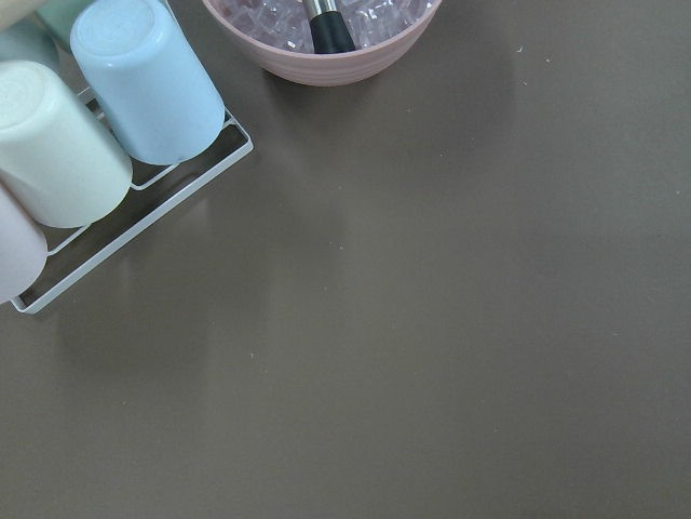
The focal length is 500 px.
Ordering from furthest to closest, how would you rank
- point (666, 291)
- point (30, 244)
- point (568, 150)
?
point (568, 150), point (666, 291), point (30, 244)

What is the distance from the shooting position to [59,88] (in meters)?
0.28

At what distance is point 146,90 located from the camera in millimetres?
290

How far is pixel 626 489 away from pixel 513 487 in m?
0.09

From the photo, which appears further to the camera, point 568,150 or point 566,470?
point 568,150

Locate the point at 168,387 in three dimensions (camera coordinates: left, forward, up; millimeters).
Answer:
(136, 387, -96)

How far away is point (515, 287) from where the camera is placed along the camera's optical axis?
40.5cm

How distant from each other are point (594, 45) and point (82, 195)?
17.35 inches

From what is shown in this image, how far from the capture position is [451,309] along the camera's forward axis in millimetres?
401

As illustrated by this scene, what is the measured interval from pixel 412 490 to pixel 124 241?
0.977 ft

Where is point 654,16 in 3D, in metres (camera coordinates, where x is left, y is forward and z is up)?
(-0.285, 0.460, 0.226)

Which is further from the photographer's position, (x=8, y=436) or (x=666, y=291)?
(x=666, y=291)

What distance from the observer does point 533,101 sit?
0.44 meters

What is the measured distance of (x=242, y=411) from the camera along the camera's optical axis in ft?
1.26

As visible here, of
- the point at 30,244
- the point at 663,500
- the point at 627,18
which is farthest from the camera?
the point at 627,18

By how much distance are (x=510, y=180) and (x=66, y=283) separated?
0.37m

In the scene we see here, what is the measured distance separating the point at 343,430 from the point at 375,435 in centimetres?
2.4

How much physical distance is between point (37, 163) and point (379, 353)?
262 mm

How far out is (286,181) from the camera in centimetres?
42.4

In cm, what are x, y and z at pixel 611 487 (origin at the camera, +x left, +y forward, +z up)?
(-19.8, 37.2, -16.7)

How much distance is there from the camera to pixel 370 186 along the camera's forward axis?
0.42 metres

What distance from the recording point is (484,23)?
458 mm

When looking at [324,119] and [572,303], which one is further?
[324,119]
